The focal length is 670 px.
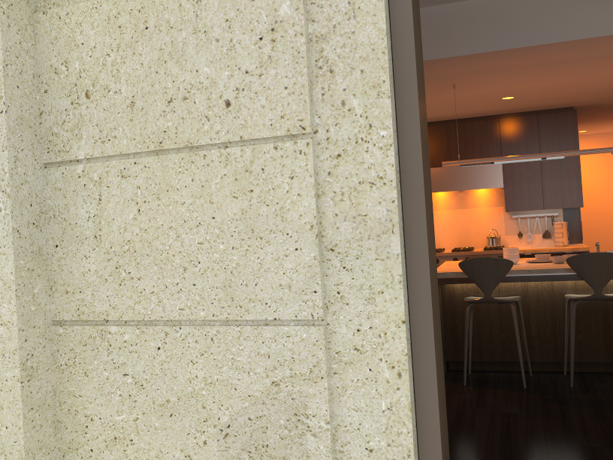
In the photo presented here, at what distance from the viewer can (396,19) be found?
6.18ft

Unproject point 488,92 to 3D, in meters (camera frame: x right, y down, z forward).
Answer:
(1.82, -1.38, 6.72)

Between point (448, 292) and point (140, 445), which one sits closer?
point (140, 445)

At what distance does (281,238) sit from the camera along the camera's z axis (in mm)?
1940

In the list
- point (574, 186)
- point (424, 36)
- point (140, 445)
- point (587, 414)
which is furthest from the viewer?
point (574, 186)

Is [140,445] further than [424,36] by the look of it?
No

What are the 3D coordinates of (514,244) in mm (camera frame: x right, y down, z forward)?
(2654, 185, 8655)

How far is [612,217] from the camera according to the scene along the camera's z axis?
11.6 metres

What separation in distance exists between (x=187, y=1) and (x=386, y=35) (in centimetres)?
63

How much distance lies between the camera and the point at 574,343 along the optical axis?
5318 millimetres

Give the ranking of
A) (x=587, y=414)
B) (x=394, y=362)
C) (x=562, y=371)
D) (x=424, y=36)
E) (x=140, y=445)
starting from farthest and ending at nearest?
(x=562, y=371), (x=424, y=36), (x=587, y=414), (x=140, y=445), (x=394, y=362)

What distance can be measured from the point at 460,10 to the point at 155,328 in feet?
12.8

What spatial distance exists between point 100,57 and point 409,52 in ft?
3.28

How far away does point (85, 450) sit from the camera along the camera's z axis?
7.24 feet

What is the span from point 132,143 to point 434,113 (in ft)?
20.5

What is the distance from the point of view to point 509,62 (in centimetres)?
539

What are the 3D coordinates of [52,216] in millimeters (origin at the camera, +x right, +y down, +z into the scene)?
(-861, -44, 2222)

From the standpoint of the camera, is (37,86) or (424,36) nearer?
(37,86)

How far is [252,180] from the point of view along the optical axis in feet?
6.45

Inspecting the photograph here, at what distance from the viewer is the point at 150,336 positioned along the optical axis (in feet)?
6.90

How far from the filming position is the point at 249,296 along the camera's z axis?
198 cm

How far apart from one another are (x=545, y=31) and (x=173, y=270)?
12.7ft

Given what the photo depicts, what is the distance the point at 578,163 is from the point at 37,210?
7269 mm
